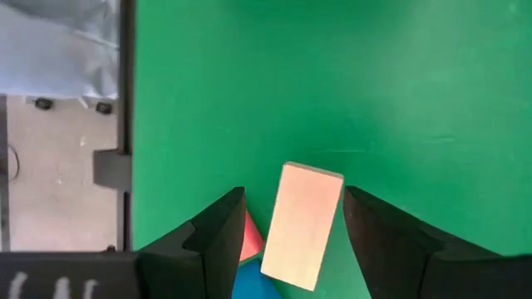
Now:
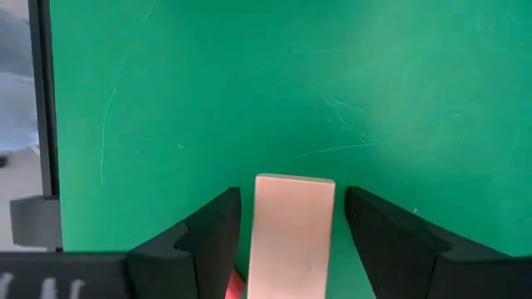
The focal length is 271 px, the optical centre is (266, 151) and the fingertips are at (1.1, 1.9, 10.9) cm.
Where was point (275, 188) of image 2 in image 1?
[296, 175]
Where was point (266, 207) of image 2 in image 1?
[288, 189]
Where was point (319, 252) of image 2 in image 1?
[323, 230]
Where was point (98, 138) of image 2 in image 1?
[166, 119]
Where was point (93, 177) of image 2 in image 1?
[159, 147]
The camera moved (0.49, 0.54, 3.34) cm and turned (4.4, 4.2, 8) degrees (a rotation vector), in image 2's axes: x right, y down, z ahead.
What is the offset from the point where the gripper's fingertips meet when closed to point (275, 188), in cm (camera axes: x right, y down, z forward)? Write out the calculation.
Match in image 1: (296, 175)
Lens distortion: small
With the camera's turn undone = (296, 175) rotated by (-4.4, -4.2, -8) degrees = (281, 193)
Shift in x = 281 - 275 = 6 px, too small to triangulate
Depth: about 9.3 cm
Right of the camera = (x - centre x) * depth / focal length = (275 - 266) * 9.3 / 271 = 0.3 cm
Down from the camera = (y - centre y) * depth / focal length = (188 - 151) * 9.3 / 271 = 1.3 cm
From the fingertips = (right, down, depth) - fingertips = (0.3, 1.3, 9.3) - (1.1, 1.9, 10.9) = (-0.8, -0.6, -1.6) cm
Would closing now pinch that exact spot? maybe
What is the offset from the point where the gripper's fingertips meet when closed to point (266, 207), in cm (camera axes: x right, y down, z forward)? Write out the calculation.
Match in image 1: (288, 189)
Lens distortion: small
With the camera's turn undone = (288, 189) rotated by (-4.4, -4.2, -8) degrees = (275, 208)
Shift in x = 275 - 266 = 9 px, too small to triangulate
Depth: about 9.4 cm
Right of the camera = (x - centre x) * depth / focal length = (266 - 266) * 9.4 / 271 = 0.0 cm
Down from the camera = (y - centre y) * depth / focal length = (207 - 151) * 9.4 / 271 = 1.9 cm
From the fingertips = (right, down, depth) - fingertips = (0.0, 1.9, 9.4) - (1.1, 1.9, 10.9) = (-1.1, 0.0, -1.5) cm
Would closing now pinch that exact spot? yes
